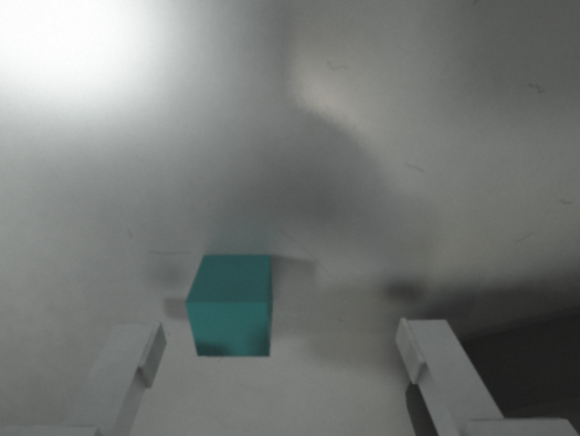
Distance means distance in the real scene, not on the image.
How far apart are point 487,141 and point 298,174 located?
0.053 meters

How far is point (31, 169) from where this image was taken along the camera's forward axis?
9.6cm

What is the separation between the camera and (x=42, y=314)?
12.6 centimetres

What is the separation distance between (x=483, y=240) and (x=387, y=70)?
6.4cm

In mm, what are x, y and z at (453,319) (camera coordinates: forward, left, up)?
(126, -63, -39)

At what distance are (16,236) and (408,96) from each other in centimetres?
13.2

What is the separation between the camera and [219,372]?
143 mm

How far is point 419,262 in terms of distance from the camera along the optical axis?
0.372 feet

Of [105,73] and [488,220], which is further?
[488,220]

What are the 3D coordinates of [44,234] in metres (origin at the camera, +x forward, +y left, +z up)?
(0.108, 0.083, -0.006)

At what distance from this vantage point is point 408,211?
104 millimetres

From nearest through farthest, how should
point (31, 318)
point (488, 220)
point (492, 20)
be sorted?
point (492, 20) < point (488, 220) < point (31, 318)

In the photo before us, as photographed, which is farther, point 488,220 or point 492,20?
point 488,220

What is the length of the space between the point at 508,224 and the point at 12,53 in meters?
0.149

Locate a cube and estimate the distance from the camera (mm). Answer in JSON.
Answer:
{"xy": [232, 305], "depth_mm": 92}

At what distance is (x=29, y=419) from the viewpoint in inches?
6.45

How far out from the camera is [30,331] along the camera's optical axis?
0.131 meters

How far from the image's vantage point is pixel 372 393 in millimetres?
150
